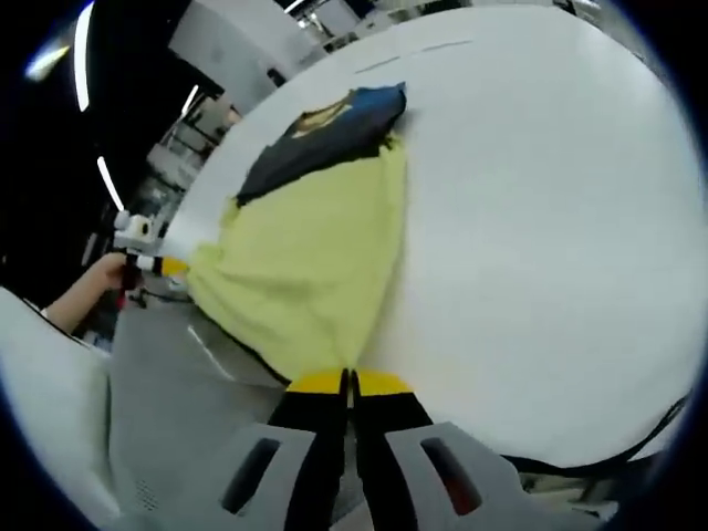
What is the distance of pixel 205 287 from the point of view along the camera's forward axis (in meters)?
0.289

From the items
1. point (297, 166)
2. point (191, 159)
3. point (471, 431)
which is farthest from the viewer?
point (191, 159)

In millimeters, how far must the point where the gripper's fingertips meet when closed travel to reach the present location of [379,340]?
22

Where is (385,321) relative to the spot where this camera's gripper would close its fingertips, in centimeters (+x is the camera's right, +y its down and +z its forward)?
(1.2, -1.9, 2.3)

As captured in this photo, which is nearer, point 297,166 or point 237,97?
point 297,166

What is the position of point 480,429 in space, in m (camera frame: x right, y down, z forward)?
(0.070, 0.088, 0.089)

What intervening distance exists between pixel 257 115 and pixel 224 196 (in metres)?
0.710

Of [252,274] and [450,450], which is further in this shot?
[252,274]

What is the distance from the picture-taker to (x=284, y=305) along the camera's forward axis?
0.200 m

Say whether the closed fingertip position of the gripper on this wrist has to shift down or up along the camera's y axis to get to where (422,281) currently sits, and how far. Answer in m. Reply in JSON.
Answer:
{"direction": "up", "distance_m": 0.045}

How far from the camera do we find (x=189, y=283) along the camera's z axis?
1.024 feet

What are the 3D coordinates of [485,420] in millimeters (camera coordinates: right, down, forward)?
(72, 83, 90)

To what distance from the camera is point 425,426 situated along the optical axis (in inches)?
2.44

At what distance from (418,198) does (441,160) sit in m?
0.044

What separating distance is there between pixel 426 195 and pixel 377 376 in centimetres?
13.7

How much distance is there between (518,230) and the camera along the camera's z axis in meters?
0.119

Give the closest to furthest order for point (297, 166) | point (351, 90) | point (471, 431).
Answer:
point (471, 431) → point (297, 166) → point (351, 90)

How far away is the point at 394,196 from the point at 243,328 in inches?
7.59

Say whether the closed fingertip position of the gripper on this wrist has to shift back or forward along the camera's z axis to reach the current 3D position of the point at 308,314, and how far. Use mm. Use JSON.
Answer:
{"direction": "forward", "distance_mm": 54}

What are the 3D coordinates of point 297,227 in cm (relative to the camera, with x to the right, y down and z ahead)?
(-5.7, -4.2, 24.6)

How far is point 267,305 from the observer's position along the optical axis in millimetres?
211

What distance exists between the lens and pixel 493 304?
0.114 metres

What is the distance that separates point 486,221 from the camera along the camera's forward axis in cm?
13.5

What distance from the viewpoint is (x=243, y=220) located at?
338 millimetres

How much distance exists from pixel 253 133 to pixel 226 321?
758mm

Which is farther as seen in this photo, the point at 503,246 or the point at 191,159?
the point at 191,159

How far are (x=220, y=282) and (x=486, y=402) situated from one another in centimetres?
30.6
